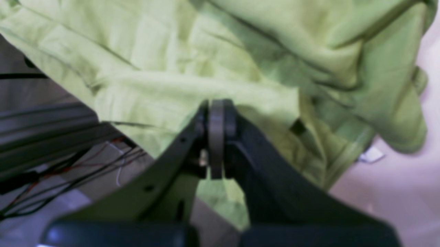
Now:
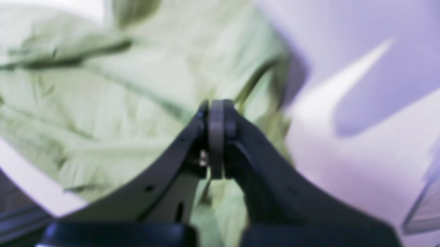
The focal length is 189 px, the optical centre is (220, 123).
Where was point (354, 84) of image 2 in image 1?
out of view
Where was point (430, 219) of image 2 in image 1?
out of view
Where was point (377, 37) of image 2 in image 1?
out of view
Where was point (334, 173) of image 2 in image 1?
out of view
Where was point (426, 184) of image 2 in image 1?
out of view
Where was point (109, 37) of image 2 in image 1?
out of view
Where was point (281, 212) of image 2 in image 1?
on the gripper
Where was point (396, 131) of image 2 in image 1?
out of view
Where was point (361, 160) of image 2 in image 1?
out of view
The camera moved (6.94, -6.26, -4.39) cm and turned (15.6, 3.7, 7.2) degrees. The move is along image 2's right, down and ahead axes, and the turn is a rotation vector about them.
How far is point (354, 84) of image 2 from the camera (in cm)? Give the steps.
In image 1: out of view, so can't triangulate
Estimated depth ≈ 16.8 cm
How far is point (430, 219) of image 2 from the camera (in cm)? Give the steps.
In image 1: out of view, so can't triangulate
Estimated depth ≈ 16.2 cm
